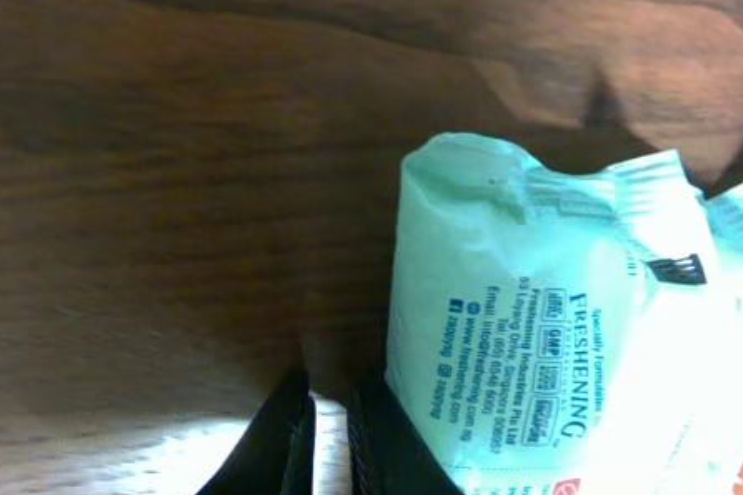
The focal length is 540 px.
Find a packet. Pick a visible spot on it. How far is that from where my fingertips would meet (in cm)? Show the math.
Where the fingertips would meet: at (320, 397), depth ≈ 9.5 cm
Packet: at (557, 264), depth ≈ 7.3 cm
Ahead = object depth - fingertip depth = 7.3 - 9.5 = -2.2 cm
Right of the fingertips ≈ 3.2 cm
Down from the fingertips ≈ -2.6 cm
Distance = sqrt(ahead^2 + right^2 + down^2) = sqrt((-2.2)^2 + 3.2^2 + (-2.6)^2) = 4.7 cm
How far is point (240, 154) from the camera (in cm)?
8.2
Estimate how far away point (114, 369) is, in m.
0.086
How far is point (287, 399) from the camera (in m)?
0.080
